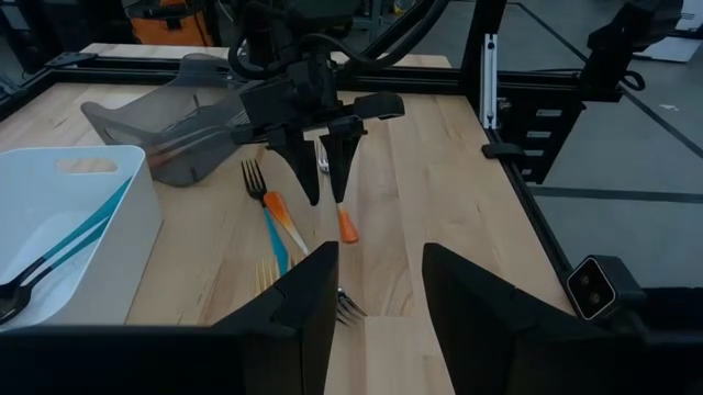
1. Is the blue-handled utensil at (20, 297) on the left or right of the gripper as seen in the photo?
left
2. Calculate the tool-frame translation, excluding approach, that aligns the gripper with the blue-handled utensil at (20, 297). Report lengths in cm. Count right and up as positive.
[-28.7, -12.0]
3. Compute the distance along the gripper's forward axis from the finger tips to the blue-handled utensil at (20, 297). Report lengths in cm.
15.0
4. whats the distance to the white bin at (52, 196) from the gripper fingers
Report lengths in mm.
416
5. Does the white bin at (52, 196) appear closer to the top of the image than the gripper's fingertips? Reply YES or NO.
YES
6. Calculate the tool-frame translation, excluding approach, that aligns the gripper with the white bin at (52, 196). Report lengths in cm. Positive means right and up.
[-32.6, -6.6]
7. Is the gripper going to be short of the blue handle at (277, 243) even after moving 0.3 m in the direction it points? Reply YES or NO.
NO
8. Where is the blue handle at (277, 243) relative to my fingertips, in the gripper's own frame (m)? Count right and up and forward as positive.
[-0.091, -0.113, 0.238]
